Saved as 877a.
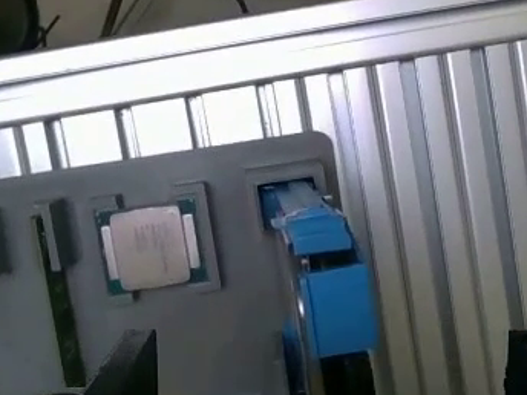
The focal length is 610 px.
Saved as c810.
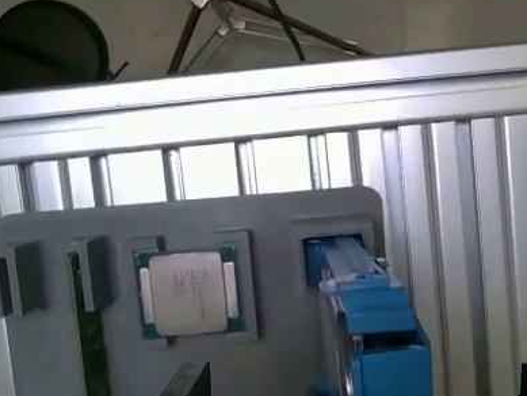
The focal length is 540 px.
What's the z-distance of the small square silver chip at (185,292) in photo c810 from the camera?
Around 285 mm.

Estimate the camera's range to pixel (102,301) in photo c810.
About 288 mm.

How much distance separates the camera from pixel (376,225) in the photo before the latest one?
It's 347 mm away.

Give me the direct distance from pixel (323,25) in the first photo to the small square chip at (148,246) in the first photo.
155 mm or so.

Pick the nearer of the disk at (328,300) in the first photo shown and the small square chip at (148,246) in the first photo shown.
The disk is the nearer one.

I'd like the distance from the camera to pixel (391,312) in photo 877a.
351 mm, roughly.

